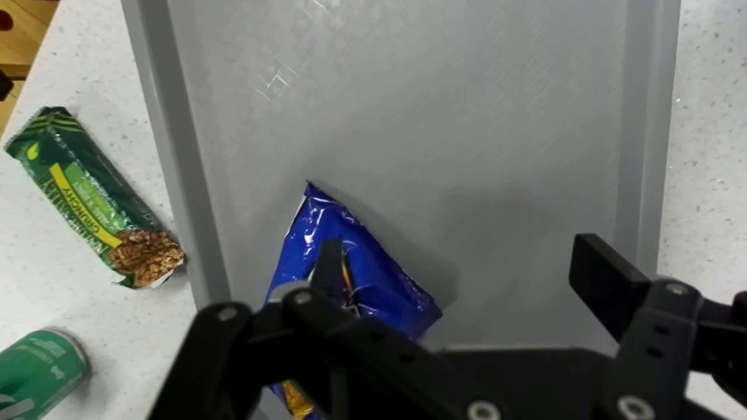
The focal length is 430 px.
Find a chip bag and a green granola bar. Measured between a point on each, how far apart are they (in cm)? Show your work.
Chip bag: at (379, 286), depth ~ 24.7 cm
Green granola bar: at (75, 187), depth ~ 28.0 cm
Difference across the image ~ 20.8 cm
Depth difference = 28.0 - 24.7 = 3.3 cm
Straight-line distance = sqrt(difference across the image**2 + depth difference**2) = sqrt(20.8**2 + 3.3**2) = 21.1 cm
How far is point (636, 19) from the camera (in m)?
0.233
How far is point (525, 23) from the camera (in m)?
0.242
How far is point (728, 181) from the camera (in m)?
0.259
